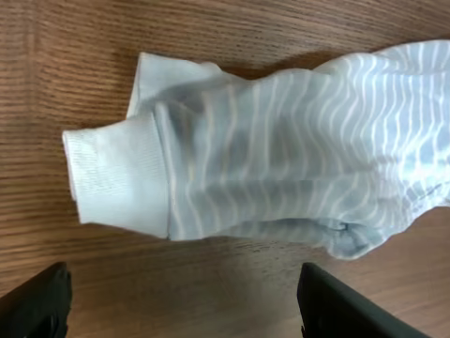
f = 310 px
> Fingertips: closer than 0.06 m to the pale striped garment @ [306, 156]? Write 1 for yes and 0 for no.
0
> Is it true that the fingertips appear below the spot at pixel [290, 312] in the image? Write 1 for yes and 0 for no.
0
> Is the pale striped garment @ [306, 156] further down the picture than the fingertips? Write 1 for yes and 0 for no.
0
